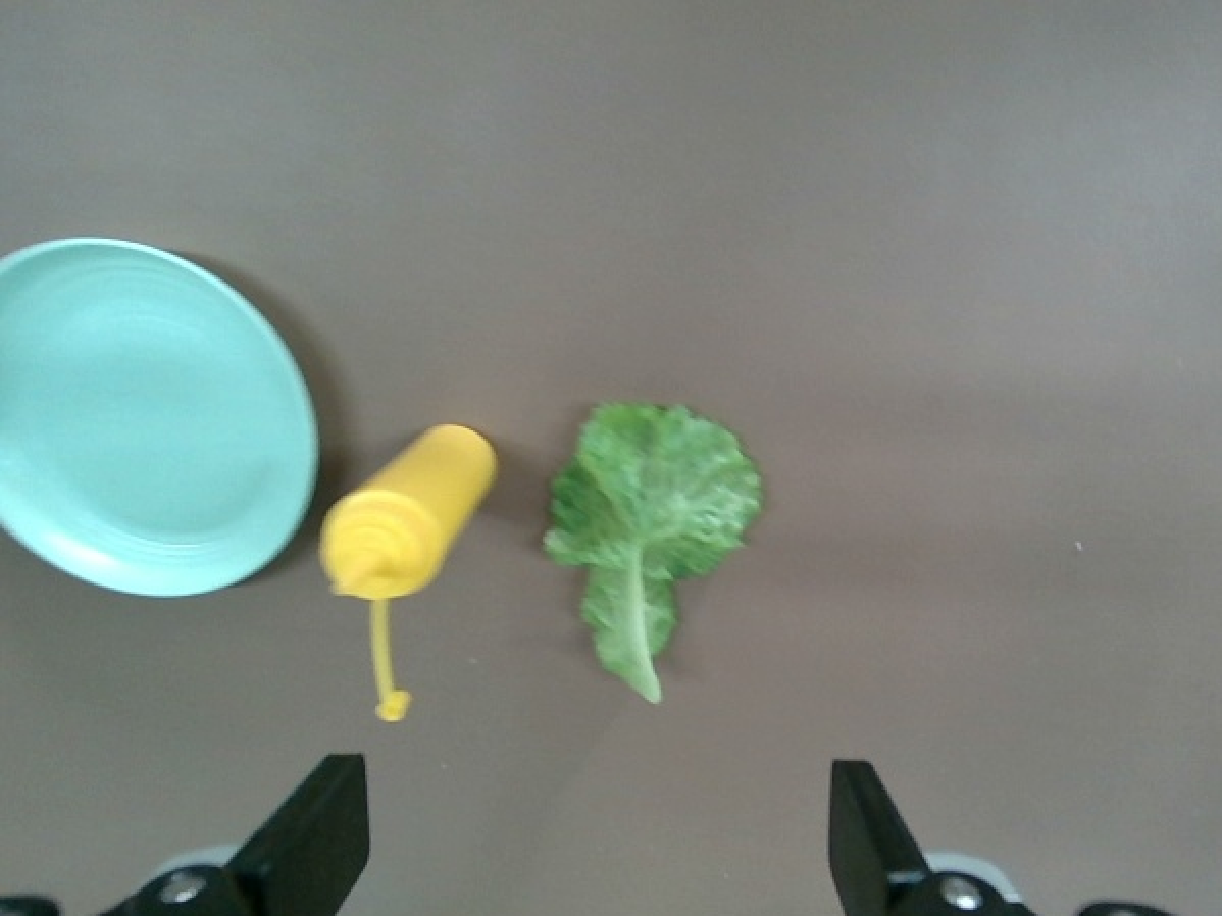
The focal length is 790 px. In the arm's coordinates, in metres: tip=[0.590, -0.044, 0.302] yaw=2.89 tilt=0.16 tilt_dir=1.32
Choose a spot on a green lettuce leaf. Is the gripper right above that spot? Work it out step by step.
Green lettuce leaf: at (659, 488)
Where the gripper would land: (632, 455)
Offset right in the picture ≈ 0.015 m
Offset up in the picture ≈ -0.019 m
Picture right, in the arm's axes = (cos(yaw), sin(yaw)) = (cos(2.89), sin(2.89)) = (-0.969, 0.249)
Picture up, in the arm's axes = (-sin(yaw), cos(yaw)) = (-0.249, -0.969)
Move = offset right × picture right + offset up × picture up = 0.015 × (-0.969, 0.249) + (-0.019) × (-0.249, -0.969) = (-0.010, 0.022) m
New position = tip + move = (0.590, -0.044) + (-0.010, 0.022) = (0.580, -0.022) m
Distance to move = √((-0.010)² + 0.022²) = 0.024 m
Lined up (within 0.02 m)? 0.024 ≥ 0.02, so no
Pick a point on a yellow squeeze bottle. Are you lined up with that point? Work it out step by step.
Yellow squeeze bottle: at (392, 529)
Where the gripper would land: (632, 455)
Offset right in the picture ≈ -0.094 m
Offset up in the picture ≈ 0.002 m
Picture right, in the arm's axes = (cos(yaw), sin(yaw)) = (cos(2.89), sin(2.89)) = (-0.969, 0.249)
Picture up, in the arm's axes = (-sin(yaw), cos(yaw)) = (-0.249, -0.969)
Move = offset right × picture right + offset up × picture up = -0.094 × (-0.969, 0.249) + 0.002 × (-0.249, -0.969) = (0.091, -0.025) m
New position = tip + move = (0.590, -0.044) + (0.091, -0.025) = (0.681, -0.069) m
Distance to move = √(0.091² + (-0.025)²) = 0.094 m
Lined up (within 0.02 m)? 0.094 ≥ 0.02, so no
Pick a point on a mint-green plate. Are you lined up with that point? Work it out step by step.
Mint-green plate: at (160, 431)
Where the gripper would land: (632, 455)
Offset right in the picture ≈ -0.271 m
Offset up in the picture ≈ 0.015 m
Picture right, in the arm's axes = (cos(yaw), sin(yaw)) = (cos(2.89), sin(2.89)) = (-0.969, 0.249)
Picture up, in the arm's axes = (-sin(yaw), cos(yaw)) = (-0.249, -0.969)
Move = offset right × picture right + offset up × picture up = -0.271 × (-0.969, 0.249) + 0.015 × (-0.249, -0.969) = (0.259, -0.082) m
New position = tip + move = (0.590, -0.044) + (0.259, -0.082) = (0.849, -0.126) m
Distance to move = √(0.259² + (-0.082)²) = 0.272 m
Lined up (within 0.02 m)? 0.272 ≥ 0.02, so no
